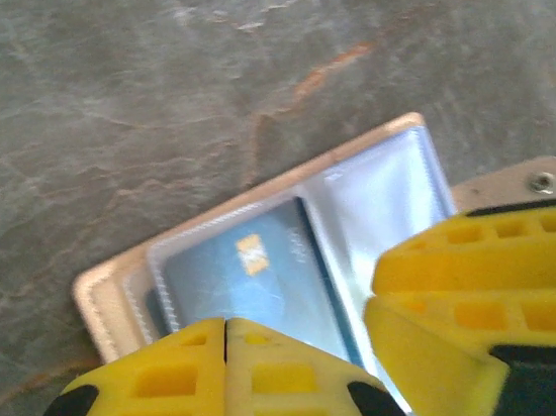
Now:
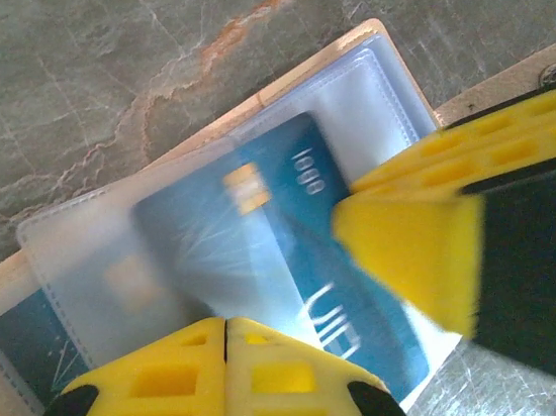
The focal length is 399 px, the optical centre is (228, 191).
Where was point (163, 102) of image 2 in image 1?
[267, 119]
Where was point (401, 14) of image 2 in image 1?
[427, 81]
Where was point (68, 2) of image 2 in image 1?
[214, 38]
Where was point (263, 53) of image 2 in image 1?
[333, 95]
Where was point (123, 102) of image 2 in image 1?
[243, 115]
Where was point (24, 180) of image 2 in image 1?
[177, 160]
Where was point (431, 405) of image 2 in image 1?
hidden
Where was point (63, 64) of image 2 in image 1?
[208, 81]
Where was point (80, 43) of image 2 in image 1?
[219, 69]
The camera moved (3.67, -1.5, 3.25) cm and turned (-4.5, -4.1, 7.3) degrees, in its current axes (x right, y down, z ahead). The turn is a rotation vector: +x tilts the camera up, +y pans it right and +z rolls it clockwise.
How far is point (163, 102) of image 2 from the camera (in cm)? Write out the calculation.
Match in image 1: (267, 119)
Lens distortion: small
With the camera's turn undone = (267, 119) rotated by (4.5, 4.1, -7.3) degrees = (285, 79)
Parallax in x = 285 − 163 = 122 px
Pixels from centre = 285 − 228 = 57 px
Depth = (focal length × move right − pixels from centre × move ahead) / parallax = (399 × 3.67 − 57 × 3.25) / 122 = (1464.33 − 185.25) / 122 = 1279.08 / 122 = 10.5 cm
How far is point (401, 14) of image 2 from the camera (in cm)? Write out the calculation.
Match in image 1: (427, 81)
Lens distortion: small
With the camera's turn undone = (427, 81) rotated by (4.5, 4.1, -7.3) degrees = (451, 13)
Parallax in x = 451 − 401 = 50 px
Pixels from centre = 451 − 228 = 223 px
Depth = (focal length × move right − pixels from centre × move ahead) / parallax = (399 × 3.67 − 223 × 3.25) / 50 = (1464.33 − 724.75) / 50 = 739.58 / 50 = 14.8 cm
